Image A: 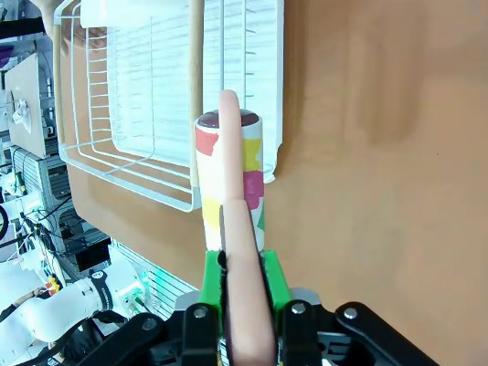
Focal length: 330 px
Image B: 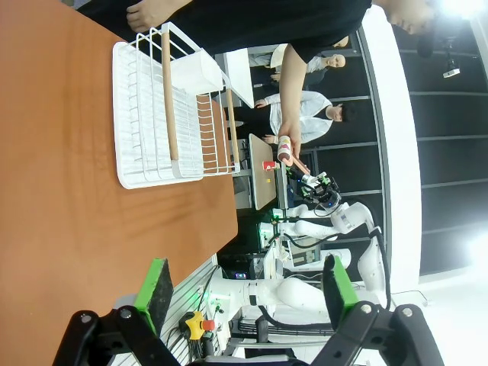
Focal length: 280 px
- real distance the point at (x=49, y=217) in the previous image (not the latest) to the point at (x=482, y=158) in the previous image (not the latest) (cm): 199.0
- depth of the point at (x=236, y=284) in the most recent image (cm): 104.6
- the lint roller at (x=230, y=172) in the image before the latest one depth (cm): 18.0
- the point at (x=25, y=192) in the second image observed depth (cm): 27.4
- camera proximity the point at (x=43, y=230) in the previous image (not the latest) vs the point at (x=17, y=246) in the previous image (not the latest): point at (x=43, y=230) in the previous image (not the latest)
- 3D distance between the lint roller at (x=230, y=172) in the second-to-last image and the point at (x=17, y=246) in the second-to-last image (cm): 287.0
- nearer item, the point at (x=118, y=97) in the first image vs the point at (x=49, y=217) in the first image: point at (x=118, y=97) in the first image
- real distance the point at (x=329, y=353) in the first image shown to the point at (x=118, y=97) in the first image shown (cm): 67.1
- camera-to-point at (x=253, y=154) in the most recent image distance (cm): 189.8
